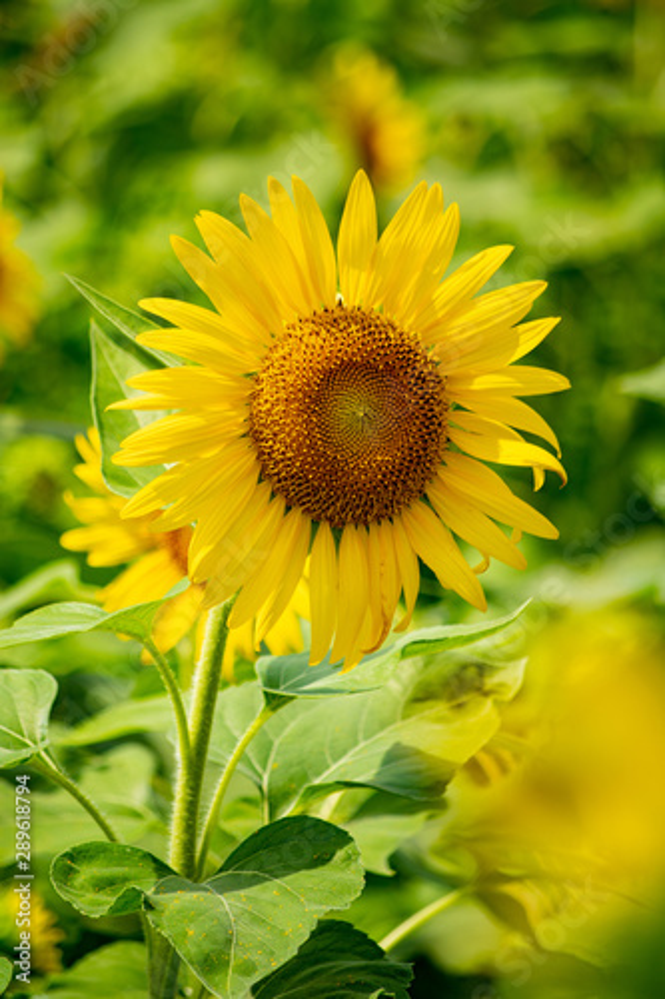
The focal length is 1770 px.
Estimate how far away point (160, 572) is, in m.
0.765
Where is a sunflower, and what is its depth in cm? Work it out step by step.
Location: (342, 412)
Endpoints: (314, 660), (362, 172)
Size in the image = √((362 − 314)² + (660 − 172)²) = 490 px
Real size ≈ 18.0 cm
Depth = focal length × real size / size in the image = 1770 × 18.0 / 490 = 65.0 cm
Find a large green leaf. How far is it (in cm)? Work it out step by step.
Location: (366, 746)
Endpoints: (242, 766), (498, 722)
Size in the image = √((498 − 242)² + (766 − 722)²) = 260 px
Real size ≈ 10.2 cm
Depth = focal length × real size / size in the image = 1770 × 10.2 / 260 = 69.4 cm
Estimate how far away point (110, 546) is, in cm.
79.3
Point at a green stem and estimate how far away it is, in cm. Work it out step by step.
Location: (198, 742)
Endpoints: (178, 872), (222, 604)
Size in the image = √((222 − 178)² + (872 − 604)²) = 272 px
Real size ≈ 9.9 cm
Depth = focal length × real size / size in the image = 1770 × 9.9 / 272 = 64.4 cm
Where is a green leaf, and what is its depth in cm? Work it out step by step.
Location: (370, 666)
Endpoints: (262, 686), (528, 604)
Size in the image = √((528 − 262)² + (686 − 604)²) = 278 px
Real size ≈ 9.9 cm
Depth = focal length × real size / size in the image = 1770 × 9.9 / 278 = 63.0 cm
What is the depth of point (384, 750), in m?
0.686
